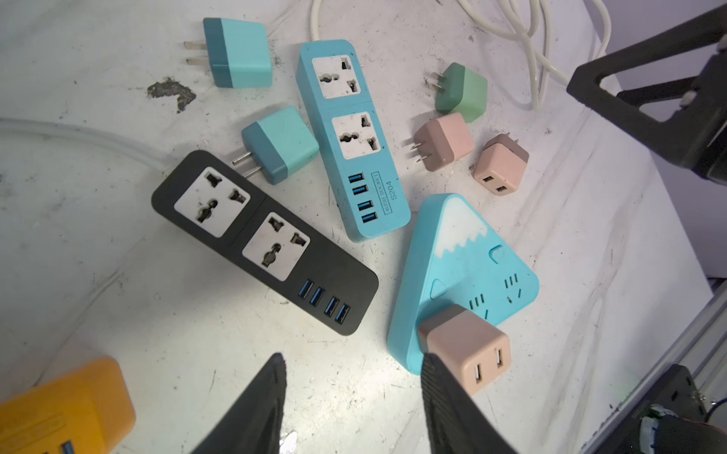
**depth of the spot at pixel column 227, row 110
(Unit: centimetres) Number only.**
21.2

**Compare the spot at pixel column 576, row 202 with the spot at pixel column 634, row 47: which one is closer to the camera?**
spot at pixel column 634, row 47

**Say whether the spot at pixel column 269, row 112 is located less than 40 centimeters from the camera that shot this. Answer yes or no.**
Yes.

